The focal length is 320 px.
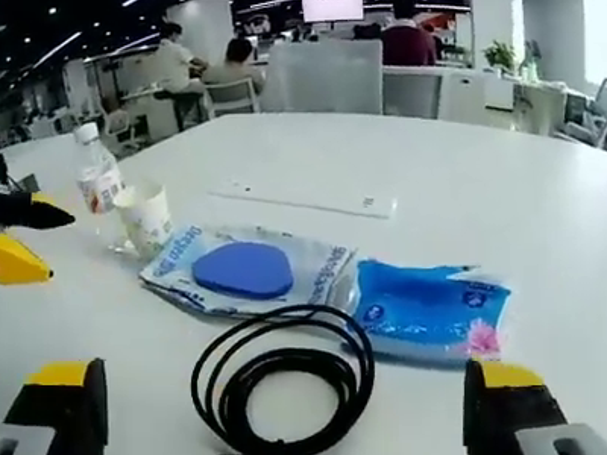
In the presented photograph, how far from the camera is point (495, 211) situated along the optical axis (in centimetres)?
43.0

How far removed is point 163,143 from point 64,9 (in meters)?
4.946

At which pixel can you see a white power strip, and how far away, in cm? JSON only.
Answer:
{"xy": [311, 200], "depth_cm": 48.4}

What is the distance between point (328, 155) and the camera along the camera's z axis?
65.2cm

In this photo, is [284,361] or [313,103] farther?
[313,103]

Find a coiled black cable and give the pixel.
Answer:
(205, 385)

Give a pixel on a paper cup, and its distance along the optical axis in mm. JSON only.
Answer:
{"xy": [143, 216], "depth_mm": 342}

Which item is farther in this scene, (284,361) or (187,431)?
(284,361)

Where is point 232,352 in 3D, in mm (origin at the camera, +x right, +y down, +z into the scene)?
(-58, 107, 255)

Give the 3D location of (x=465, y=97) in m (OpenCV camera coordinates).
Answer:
(1.441, -1.121, 2.421)

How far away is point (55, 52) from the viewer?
3.884 metres

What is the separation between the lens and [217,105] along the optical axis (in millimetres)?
2600

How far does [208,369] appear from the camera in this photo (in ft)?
0.816

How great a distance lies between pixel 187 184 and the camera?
0.594m

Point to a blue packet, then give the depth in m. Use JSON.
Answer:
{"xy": [433, 307], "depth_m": 0.249}

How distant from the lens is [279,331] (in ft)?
0.932

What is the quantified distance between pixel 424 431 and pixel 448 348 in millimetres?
68

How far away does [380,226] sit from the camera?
0.416 m

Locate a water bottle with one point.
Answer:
(94, 167)

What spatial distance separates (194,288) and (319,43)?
1075 millimetres

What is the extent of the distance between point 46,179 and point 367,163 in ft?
6.739

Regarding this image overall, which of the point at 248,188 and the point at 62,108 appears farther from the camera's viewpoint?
the point at 62,108
